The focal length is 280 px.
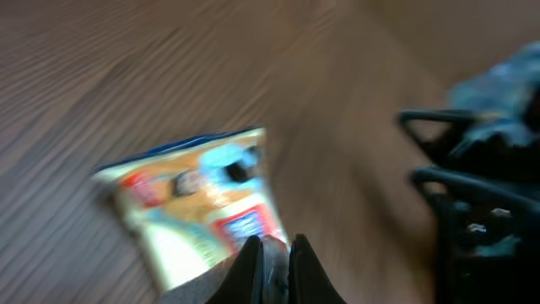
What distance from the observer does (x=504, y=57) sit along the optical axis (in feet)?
2.17

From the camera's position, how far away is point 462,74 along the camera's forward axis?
0.72 m

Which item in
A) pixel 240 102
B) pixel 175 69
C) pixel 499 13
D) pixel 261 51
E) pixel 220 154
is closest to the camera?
pixel 220 154

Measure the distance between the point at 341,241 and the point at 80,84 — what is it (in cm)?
31.9

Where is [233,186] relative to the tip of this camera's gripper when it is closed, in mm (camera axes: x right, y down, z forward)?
(-26, -9, 107)

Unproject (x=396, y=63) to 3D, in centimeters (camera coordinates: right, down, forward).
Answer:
(29.6, -21.0, 64.3)

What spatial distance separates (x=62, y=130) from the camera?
22.3 centimetres

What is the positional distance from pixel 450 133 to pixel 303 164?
0.16 metres

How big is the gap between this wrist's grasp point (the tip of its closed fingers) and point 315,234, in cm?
23.3

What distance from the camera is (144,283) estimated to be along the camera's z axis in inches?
8.24

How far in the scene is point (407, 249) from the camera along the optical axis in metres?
0.39

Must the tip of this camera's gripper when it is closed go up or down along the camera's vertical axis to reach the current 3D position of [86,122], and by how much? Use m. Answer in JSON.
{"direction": "up", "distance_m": 0.059}

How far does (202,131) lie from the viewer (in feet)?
0.95

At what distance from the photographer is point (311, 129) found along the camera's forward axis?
15.15 inches

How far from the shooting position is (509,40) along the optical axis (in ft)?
2.08

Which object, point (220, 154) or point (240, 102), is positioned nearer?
point (220, 154)

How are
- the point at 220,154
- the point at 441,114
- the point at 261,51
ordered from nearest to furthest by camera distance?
the point at 220,154, the point at 441,114, the point at 261,51

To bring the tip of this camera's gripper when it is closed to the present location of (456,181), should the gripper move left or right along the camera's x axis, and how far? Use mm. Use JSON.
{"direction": "right", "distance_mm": 138}

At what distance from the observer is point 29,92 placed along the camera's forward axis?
0.22 metres

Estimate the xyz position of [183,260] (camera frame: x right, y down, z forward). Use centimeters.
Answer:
(-6.2, 7.7, 19.4)

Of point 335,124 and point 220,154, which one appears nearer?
point 220,154

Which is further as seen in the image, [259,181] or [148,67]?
[148,67]

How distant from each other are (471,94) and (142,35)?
2.773 ft

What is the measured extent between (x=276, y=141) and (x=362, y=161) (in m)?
0.15

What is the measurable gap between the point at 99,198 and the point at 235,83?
202 millimetres

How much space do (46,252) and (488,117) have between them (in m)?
0.40

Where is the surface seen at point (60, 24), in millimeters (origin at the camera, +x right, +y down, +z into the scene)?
(-200, -122, 258)
